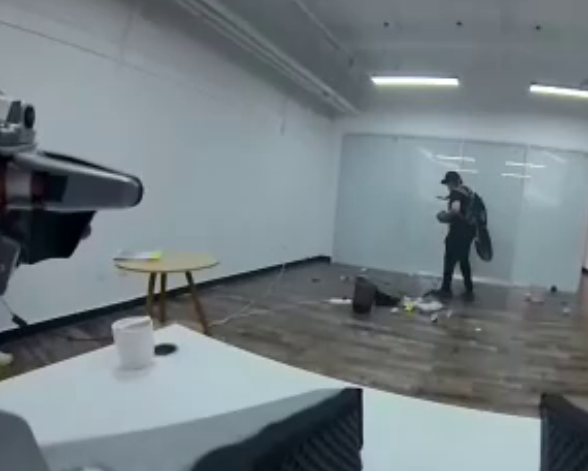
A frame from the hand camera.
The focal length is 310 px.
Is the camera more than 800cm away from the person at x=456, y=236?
Nope.
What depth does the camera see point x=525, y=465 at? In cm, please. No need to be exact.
27cm.
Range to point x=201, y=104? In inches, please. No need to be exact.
135in.
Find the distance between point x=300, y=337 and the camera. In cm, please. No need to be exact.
242cm.
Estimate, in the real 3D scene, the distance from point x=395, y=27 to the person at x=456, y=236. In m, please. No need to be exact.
2.96m.
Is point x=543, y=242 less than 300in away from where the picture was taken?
Yep.
